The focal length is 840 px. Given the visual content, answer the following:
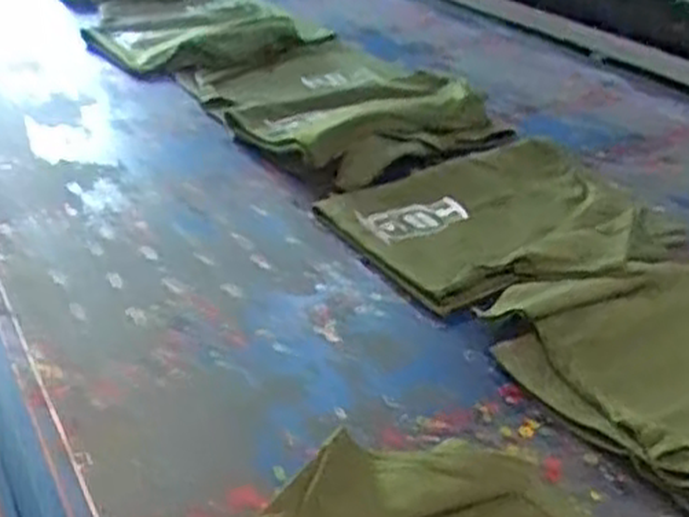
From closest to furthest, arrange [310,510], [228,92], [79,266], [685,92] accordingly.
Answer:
[310,510], [79,266], [228,92], [685,92]

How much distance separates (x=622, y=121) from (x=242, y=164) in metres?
0.589

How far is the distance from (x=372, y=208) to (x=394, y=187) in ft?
0.124

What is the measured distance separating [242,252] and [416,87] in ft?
1.449

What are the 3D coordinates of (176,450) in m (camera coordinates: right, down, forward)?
(-0.135, 0.155, 0.676)

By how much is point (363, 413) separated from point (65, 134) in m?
0.732

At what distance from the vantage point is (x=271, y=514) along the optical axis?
0.569m

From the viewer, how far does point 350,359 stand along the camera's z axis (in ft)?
2.496

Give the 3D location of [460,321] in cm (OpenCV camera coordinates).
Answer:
(11.0, 6.0, 81.1)

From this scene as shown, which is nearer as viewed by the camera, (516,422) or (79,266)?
(516,422)

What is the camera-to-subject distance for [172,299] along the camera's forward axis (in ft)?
2.800

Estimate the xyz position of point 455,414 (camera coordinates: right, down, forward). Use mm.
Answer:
(94, 131, 712)

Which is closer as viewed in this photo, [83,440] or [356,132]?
[83,440]

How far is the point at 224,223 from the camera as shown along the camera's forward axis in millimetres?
1002

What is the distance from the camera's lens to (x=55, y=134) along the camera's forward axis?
1.215 m

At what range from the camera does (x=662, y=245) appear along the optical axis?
89.4cm

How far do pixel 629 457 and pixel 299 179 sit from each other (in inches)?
21.91

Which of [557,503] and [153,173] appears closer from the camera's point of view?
[557,503]

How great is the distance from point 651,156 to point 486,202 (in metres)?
0.320

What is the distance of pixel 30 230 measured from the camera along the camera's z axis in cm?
97.3

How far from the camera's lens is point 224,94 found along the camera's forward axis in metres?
1.319

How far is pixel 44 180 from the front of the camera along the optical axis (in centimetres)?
107.6

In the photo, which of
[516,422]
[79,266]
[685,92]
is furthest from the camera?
[685,92]
